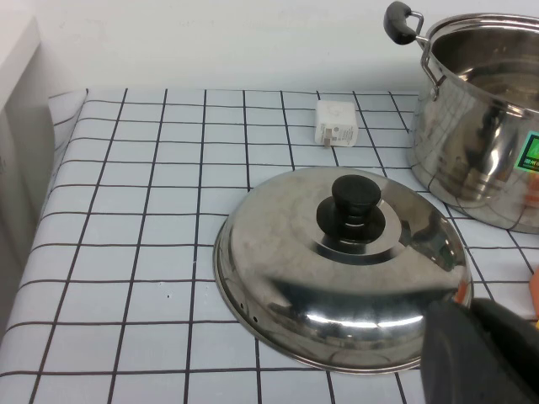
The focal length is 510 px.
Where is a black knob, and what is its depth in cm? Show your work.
Location: (356, 194)
Opposite edges: (333, 195), (380, 195)
Span in the image = 380 - 333 = 47 px
Real span ≈ 3.5 cm
Distance from the camera = focal length * real span / span in the image = 510 * 3.5 / 47 = 38.0 cm
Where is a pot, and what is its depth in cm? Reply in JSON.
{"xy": [474, 153], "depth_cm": 45.4}
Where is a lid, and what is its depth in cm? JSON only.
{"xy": [333, 258], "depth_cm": 36.3}
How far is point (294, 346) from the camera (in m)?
0.347
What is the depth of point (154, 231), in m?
0.444
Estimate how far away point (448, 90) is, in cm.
46.6
